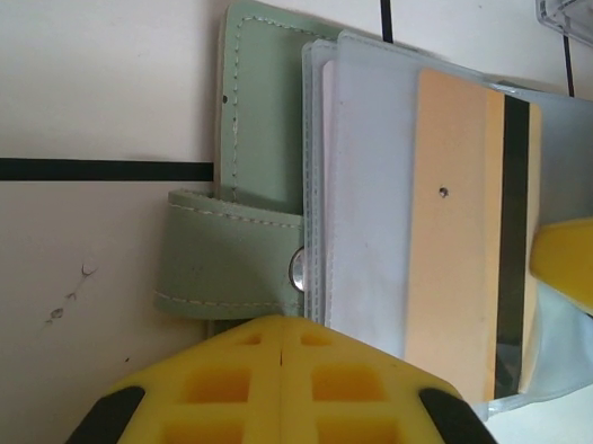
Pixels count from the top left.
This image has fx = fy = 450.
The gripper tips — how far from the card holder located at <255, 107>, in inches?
The gap is 2 inches.

